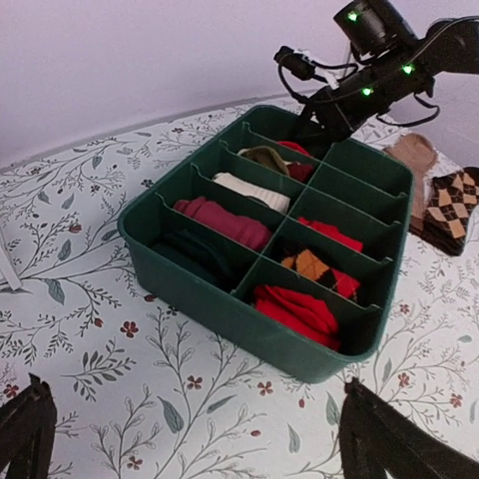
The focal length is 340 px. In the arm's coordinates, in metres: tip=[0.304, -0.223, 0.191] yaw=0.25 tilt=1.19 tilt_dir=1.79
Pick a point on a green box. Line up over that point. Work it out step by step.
Green box: pixel (358, 192)
Spot straight below the gripper: (180, 459)
Offset right in the picture ~ 0.202 m
Offset up in the picture ~ 0.264 m
Picture right, in the arm's axes = (cos(yaw), sin(yaw)) = (cos(0.25), sin(0.25)) = (0.969, 0.247)
Picture up, in the arm's axes = (-sin(yaw), cos(yaw)) = (-0.247, 0.969)
Move = offset right * picture right + offset up * picture up = 0.202 * (0.969, 0.247) + 0.264 * (-0.247, 0.969) = (0.131, 0.306) m
New position = tip + move = (0.304, -0.223) + (0.131, 0.306) = (0.435, 0.083) m
Length of the move = sqrt(0.131**2 + 0.306**2) = 0.333 m
Lined up to begin with (within 0.02 m)? 0.333 >= 0.02, so no
